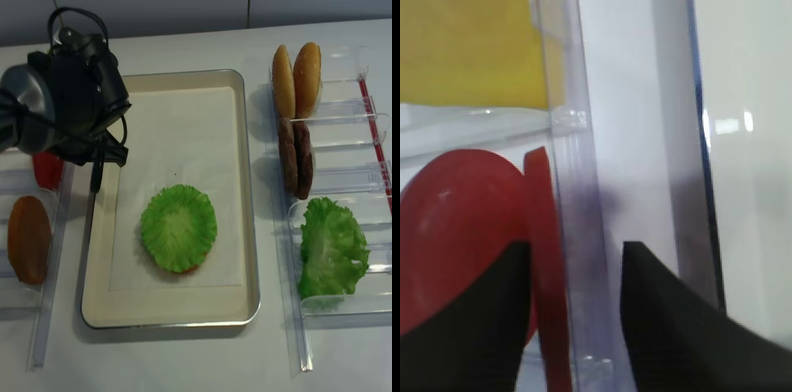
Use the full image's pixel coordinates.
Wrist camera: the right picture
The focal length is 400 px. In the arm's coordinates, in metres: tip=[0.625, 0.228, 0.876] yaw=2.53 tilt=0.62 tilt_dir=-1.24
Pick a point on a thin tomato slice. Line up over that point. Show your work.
Thin tomato slice: pixel (550, 270)
Spot straight below the gripper: (578, 269)
Error right in the image ≈ 0.003 m
Error up in the image ≈ 0.005 m
Image right, in the arm's axes = (cos(yaw), sin(yaw)) = (cos(2.53), sin(2.53)) = (-0.819, 0.574)
Image up, in the arm's axes = (-sin(yaw), cos(yaw)) = (-0.574, -0.819)
Move = error right × image right + error up × image up = 0.003 × (-0.819, 0.574) + 0.005 × (-0.574, -0.819) = (-0.005, -0.002) m
New position = tip + move = (0.625, 0.228) + (-0.005, -0.002) = (0.620, 0.226) m
Length of the move = √((-0.005)² + (-0.002)²) = 0.005 m
Lined up before the move (within 0.02 m)? 0.005 < 0.02, so yes
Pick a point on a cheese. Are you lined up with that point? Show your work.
Cheese: pixel (436, 49)
Spot straight below the gripper: (578, 269)
Error right in the image ≈ -0.057 m
Error up in the image ≈ 0.073 m
Image right, in the arm's axes = (cos(yaw), sin(yaw)) = (cos(2.53), sin(2.53)) = (-0.819, 0.574)
Image up, in the arm's axes = (-sin(yaw), cos(yaw)) = (-0.574, -0.819)
Move = error right × image right + error up × image up = -0.057 × (-0.819, 0.574) + 0.073 × (-0.574, -0.819) = (0.005, -0.093) m
New position = tip + move = (0.625, 0.228) + (0.005, -0.093) = (0.630, 0.135) m
Length of the move = √(0.005² + (-0.093)²) = 0.093 m
Lined up (within 0.02 m)? 0.093 ≥ 0.02, so no
